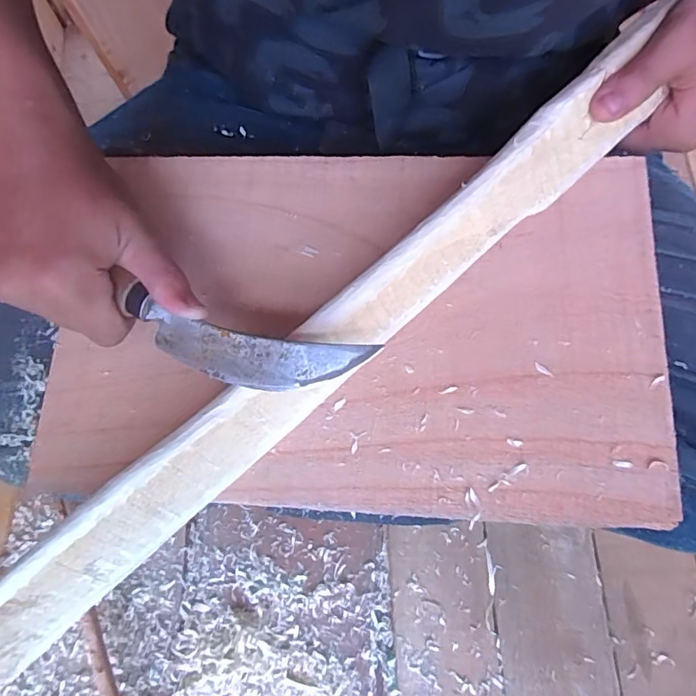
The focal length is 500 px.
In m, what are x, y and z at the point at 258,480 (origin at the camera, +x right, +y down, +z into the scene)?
(-0.046, 0.068, 0.252)

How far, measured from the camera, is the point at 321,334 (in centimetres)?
23.8

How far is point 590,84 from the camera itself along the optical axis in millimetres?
259

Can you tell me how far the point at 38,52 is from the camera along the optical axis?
240 millimetres

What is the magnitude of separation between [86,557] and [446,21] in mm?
303

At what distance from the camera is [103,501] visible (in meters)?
0.213

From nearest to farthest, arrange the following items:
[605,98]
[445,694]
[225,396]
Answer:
[225,396] → [605,98] → [445,694]

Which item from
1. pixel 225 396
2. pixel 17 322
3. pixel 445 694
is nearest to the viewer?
pixel 225 396

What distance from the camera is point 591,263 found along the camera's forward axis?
279 millimetres

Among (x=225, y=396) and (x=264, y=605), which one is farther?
(x=264, y=605)

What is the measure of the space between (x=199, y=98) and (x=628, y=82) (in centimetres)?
28.3

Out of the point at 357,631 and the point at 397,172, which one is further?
the point at 357,631

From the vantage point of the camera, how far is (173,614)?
418 mm

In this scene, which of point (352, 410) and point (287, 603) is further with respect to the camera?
point (287, 603)

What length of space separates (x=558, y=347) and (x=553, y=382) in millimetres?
19

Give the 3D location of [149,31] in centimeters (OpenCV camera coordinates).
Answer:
(-22.4, -35.5, 56.5)

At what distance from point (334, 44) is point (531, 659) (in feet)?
1.562

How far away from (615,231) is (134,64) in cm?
53.3

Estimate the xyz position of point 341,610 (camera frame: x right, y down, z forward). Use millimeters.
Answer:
(-6, 226, 428)

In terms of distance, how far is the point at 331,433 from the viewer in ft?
0.845

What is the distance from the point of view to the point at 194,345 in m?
0.236

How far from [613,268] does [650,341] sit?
44mm

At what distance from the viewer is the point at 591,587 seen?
1.428 ft
